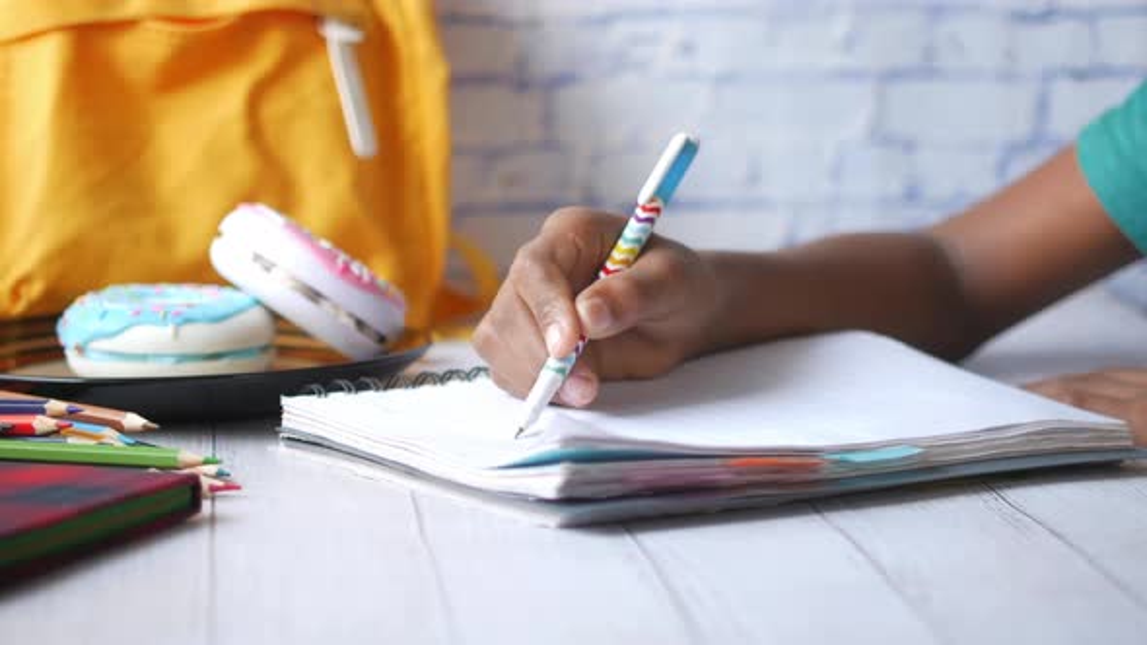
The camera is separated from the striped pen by 76.3 centimetres.
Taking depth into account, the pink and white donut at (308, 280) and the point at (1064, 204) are 35.4 centimetres apart.
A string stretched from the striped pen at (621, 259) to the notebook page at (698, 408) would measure 5.9 centimetres.
